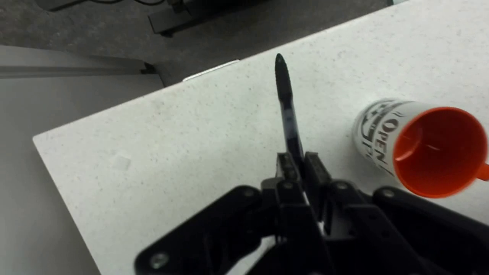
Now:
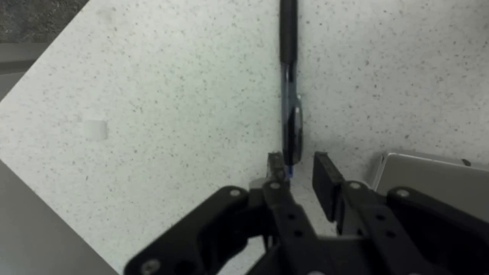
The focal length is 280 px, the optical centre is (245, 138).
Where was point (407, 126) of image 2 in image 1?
hidden
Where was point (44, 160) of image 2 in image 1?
[76, 170]
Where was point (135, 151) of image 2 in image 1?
[142, 182]
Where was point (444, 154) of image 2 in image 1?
hidden
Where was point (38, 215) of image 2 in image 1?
[34, 199]
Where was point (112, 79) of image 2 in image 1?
[145, 138]
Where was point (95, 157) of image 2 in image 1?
[113, 178]
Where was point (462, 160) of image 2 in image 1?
hidden
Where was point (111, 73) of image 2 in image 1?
[146, 134]
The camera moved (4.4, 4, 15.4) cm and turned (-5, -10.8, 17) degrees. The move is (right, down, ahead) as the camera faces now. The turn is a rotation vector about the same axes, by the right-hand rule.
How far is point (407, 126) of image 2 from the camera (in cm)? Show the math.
In image 1: hidden, so can't triangulate
Depth ≈ 19.7 cm
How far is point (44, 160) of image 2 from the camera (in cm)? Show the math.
In image 1: (76, 170)
Lens distortion: small
With the camera's turn undone = (76, 170) rotated by (5, 10.8, -17) degrees = (153, 180)
Parallax in x = 153 − 44 = 109 px
Pixels from centre = 153 − 245 = -92 px
Depth = (focal length × move right − pixels from centre × move ahead) / parallax = (280 × 4.4 − (-92) × 15.4) / 109 = (1232 − (-1416.8)) / 109 = 2648.8 / 109 = 24.3 cm
